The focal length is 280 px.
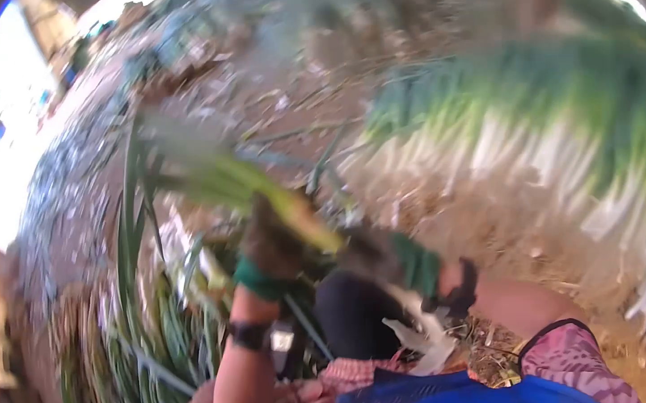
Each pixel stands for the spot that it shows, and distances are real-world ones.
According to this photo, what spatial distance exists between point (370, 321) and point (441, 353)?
14.0 cm

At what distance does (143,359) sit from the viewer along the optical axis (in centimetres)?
58.7

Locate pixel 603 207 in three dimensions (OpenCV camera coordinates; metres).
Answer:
(0.673, -0.009, 0.404)

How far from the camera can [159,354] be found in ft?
1.964

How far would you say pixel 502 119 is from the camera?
682mm

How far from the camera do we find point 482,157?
26.10 inches

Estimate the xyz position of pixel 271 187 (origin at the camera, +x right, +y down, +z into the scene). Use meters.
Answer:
(-0.068, -0.018, 0.355)

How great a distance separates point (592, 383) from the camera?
0.311 feet

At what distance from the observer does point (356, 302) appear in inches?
18.40

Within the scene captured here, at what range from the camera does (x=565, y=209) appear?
18.76 inches

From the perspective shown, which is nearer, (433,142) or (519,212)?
(519,212)

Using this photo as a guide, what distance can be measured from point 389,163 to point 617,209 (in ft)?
2.474

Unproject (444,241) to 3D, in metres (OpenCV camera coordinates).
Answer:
(0.364, 0.119, 0.768)

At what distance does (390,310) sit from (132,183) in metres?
0.482

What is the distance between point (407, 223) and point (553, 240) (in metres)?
0.460

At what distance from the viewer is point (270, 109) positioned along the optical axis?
145.3 cm

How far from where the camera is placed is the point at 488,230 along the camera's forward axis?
2.046 ft

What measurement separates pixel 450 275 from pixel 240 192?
29.0 cm

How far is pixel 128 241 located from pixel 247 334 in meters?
0.222
